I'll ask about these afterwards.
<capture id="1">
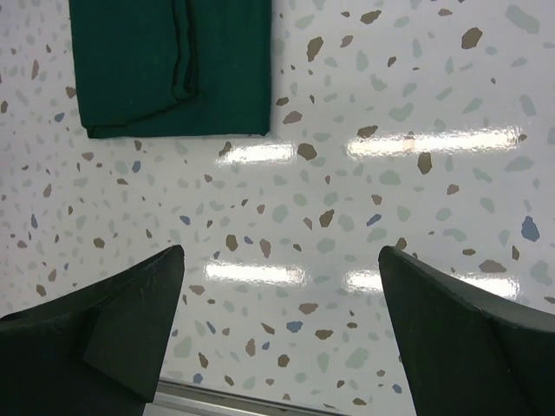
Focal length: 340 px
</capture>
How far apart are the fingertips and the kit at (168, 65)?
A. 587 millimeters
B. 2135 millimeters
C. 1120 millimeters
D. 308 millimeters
D
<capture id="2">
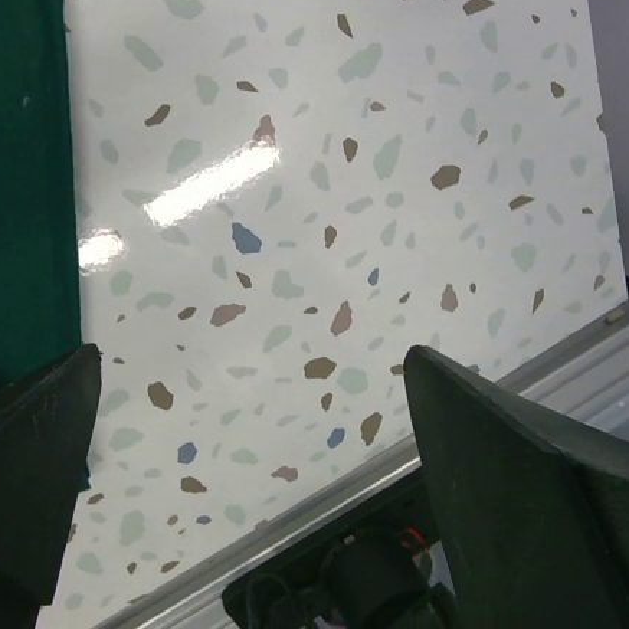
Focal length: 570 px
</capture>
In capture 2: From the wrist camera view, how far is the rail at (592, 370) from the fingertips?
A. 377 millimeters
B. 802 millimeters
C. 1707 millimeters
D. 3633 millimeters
A
